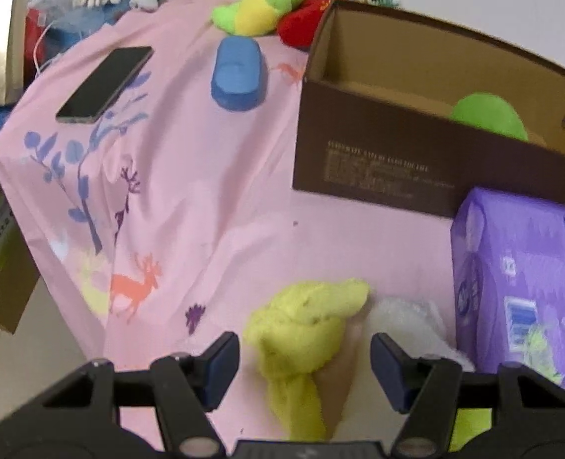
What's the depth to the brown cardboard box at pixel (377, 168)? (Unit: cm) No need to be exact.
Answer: The brown cardboard box at pixel (377, 168) appears at a camera distance of 27 centimeters.
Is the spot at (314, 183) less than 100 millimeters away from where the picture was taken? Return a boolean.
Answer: False
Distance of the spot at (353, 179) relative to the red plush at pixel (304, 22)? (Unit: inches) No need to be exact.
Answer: The Euclidean distance from the red plush at pixel (304, 22) to the spot at (353, 179) measures 13 inches.
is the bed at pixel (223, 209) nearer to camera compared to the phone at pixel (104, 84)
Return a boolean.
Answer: True
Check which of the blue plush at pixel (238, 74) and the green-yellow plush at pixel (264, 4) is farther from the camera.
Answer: Ranking the blue plush at pixel (238, 74) and the green-yellow plush at pixel (264, 4) by depth, the farther comes out as the green-yellow plush.
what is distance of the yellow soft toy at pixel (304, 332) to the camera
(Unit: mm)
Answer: The estimated depth of the yellow soft toy at pixel (304, 332) from the camera is 200 millimeters.
